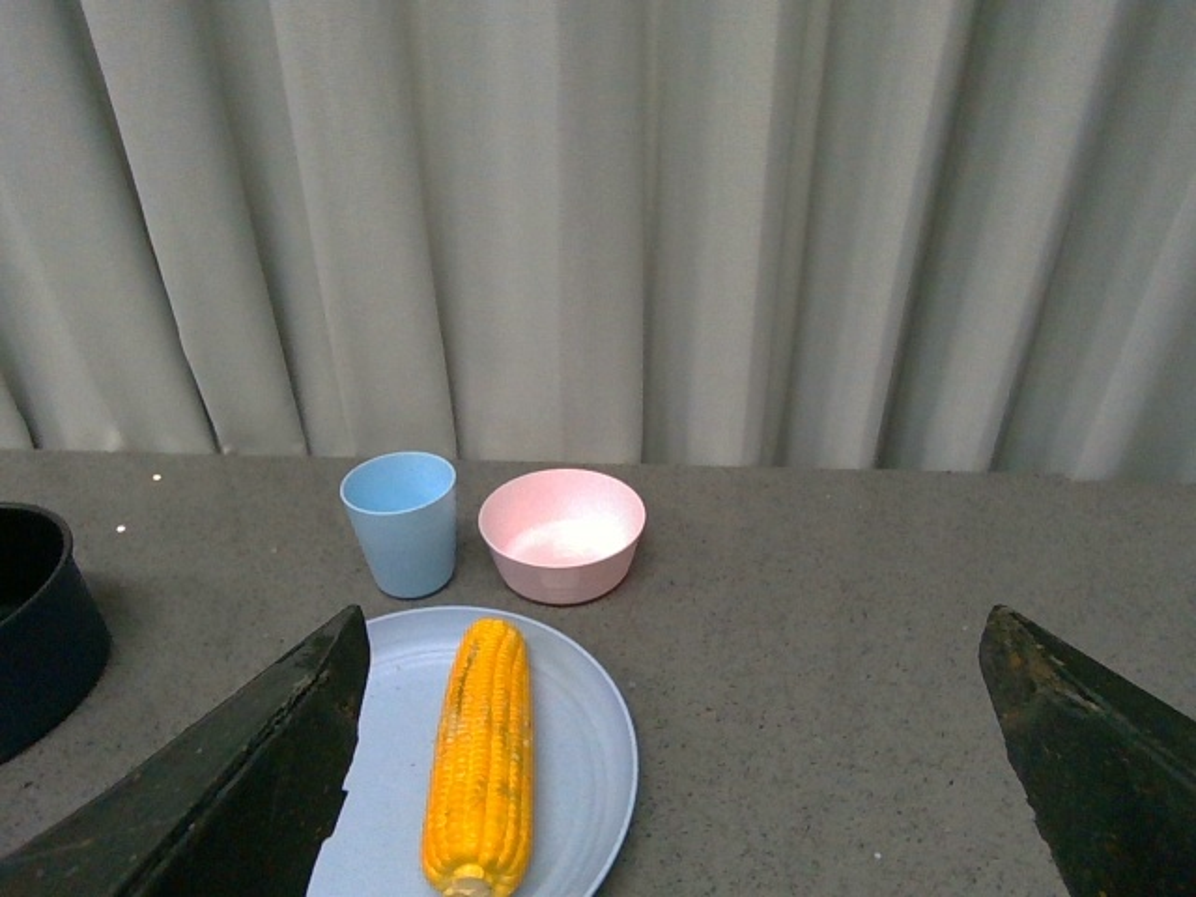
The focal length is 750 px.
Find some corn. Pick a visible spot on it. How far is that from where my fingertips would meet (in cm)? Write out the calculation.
Where the fingertips would meet: at (657, 624), depth ≈ 10.0 cm
Corn: at (483, 770), depth ≈ 34.7 cm
Ahead = object depth - fingertip depth = 34.7 - 10.0 = 24.7 cm
Right of the fingertips ≈ -6.2 cm
Down from the fingertips ≈ 12.4 cm
Straight-line distance = sqrt(ahead^2 + right^2 + down^2) = sqrt(24.7^2 + (-6.2)^2 + 12.4^2) = 28.3 cm
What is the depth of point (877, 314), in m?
0.62
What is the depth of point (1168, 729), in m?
0.07
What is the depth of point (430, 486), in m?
0.54
